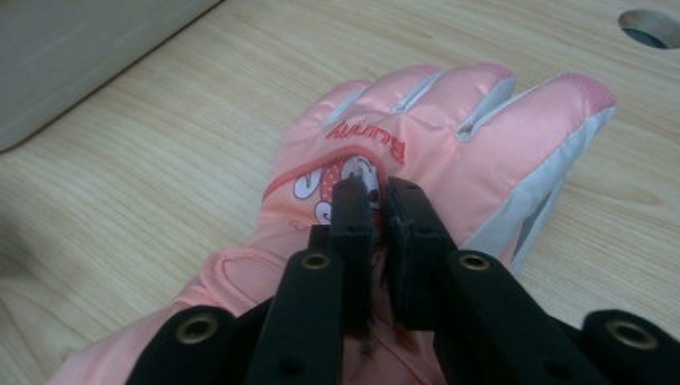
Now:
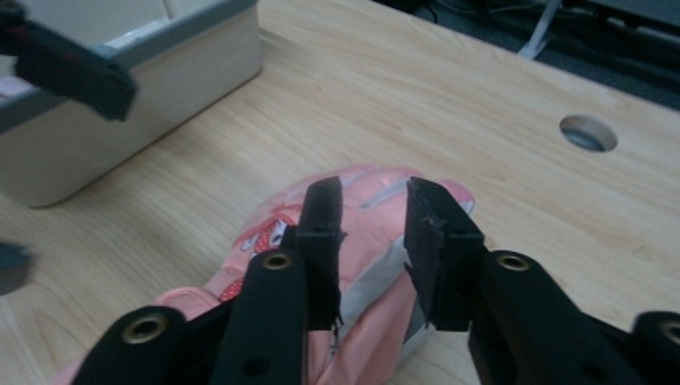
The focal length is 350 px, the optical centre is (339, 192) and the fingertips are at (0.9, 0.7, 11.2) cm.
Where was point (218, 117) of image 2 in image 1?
[204, 37]
